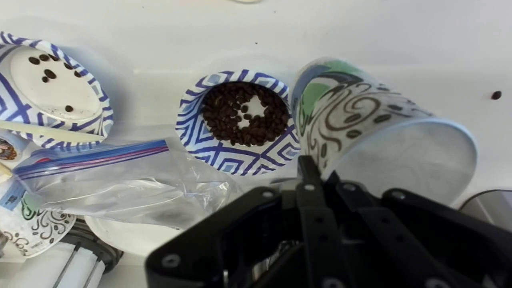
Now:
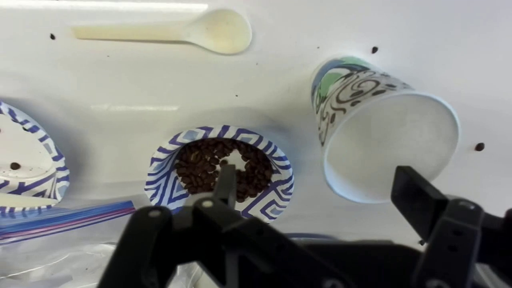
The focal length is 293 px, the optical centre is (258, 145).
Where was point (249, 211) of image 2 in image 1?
[267, 153]
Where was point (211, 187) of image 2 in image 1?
[233, 131]
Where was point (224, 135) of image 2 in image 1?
[243, 78]
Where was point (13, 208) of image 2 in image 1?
[69, 142]
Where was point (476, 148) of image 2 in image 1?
[492, 96]
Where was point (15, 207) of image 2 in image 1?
[71, 142]
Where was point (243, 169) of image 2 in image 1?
[262, 114]
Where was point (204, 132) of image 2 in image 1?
[226, 75]
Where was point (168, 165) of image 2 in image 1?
[195, 108]
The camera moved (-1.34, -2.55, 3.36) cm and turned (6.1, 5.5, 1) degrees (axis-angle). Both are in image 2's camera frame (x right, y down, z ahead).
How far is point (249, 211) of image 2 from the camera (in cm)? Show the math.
In image 1: (267, 153)
Lens distortion: small
With the camera's turn undone = (267, 153) rotated by (-6.1, -5.5, -1) degrees = (239, 185)
Disparity in y = 185 - 211 = -26 px
Pixels from centre = 185 - 145 = 40 px
Depth = (focal length * move down - pixels from centre * move ahead) / disparity = (293 * (-2.55) - 40 * 3.36) / (-26) = (-747.15 - 134.4) / (-26) = -881.55 / (-26) = 33.9 cm
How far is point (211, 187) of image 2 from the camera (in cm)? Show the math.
In image 1: (233, 131)
Lens distortion: small
With the camera's turn undone = (233, 131) rotated by (-6.1, -5.5, -1) degrees = (204, 163)
Disparity in y = 163 - 187 = -24 px
Pixels from centre = 163 - 145 = 18 px
Depth = (focal length * move down - pixels from centre * move ahead) / disparity = (293 * (-2.55) - 18 * 3.36) / (-24) = (-747.15 - 60.48) / (-24) = -807.63 / (-24) = 33.7 cm
